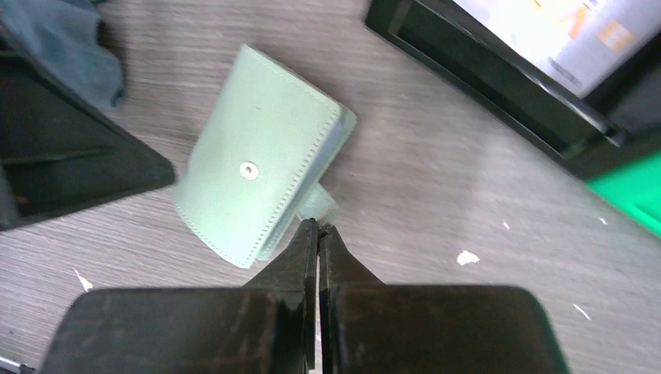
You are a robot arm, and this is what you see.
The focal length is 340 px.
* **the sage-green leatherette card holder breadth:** 0.08 m
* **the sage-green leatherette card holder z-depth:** 0.16 m
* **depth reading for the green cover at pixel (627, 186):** 0.13 m
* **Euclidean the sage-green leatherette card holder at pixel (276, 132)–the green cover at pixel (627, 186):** 0.15 m
